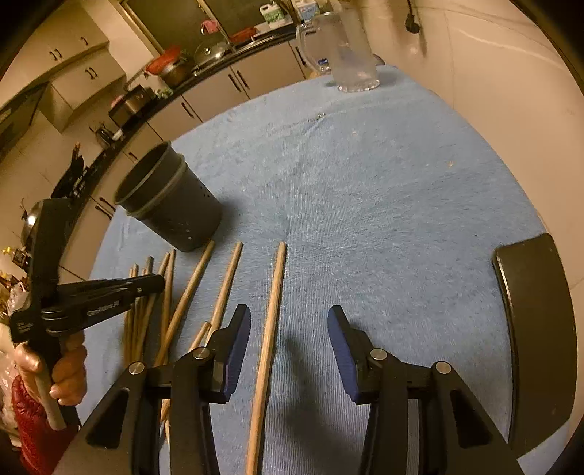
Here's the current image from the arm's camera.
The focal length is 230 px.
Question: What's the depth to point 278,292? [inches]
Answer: Approximately 6.6in.

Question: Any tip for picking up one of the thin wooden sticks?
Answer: Grip gently near the middle

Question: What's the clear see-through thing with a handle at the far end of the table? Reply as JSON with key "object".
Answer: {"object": "clear jug"}

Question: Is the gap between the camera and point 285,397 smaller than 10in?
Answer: Yes

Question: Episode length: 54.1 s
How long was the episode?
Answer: The episode lasted 54.1 s.

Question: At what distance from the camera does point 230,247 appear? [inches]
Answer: 8.4in from the camera.

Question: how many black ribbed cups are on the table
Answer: Just one

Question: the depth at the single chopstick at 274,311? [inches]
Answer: I'd estimate 6.3in.

